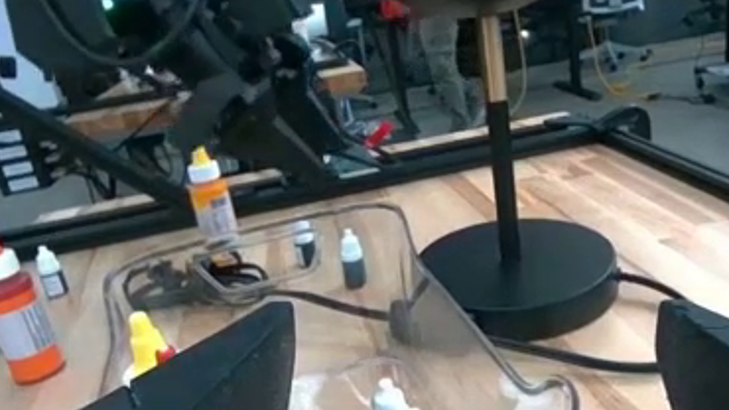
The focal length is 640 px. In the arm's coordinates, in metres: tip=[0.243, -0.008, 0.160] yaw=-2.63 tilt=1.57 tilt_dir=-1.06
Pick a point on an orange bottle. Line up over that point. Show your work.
Orange bottle: pixel (10, 302)
Going straight down, the gripper lands: below the image
Error right in the image ≈ -0.324 m
Error up in the image ≈ 0.295 m
Image right, in the arm's axes = (cos(yaw), sin(yaw)) = (cos(-2.63), sin(-2.63)) = (-0.872, -0.490)
Image up, in the arm's axes = (-sin(yaw), cos(yaw)) = (0.490, -0.872)
Move = error right * image right + error up * image up = -0.324 * (-0.872, -0.490) + 0.295 * (0.490, -0.872) = (0.427, -0.098) m
New position = tip + move = (0.243, -0.008) + (0.427, -0.098) = (0.670, -0.106) m
Distance to move = sqrt(0.427^2 + (-0.098)^2) = 0.438 m
Already lined up (within 0.02 m)? 0.438 >= 0.02, so no
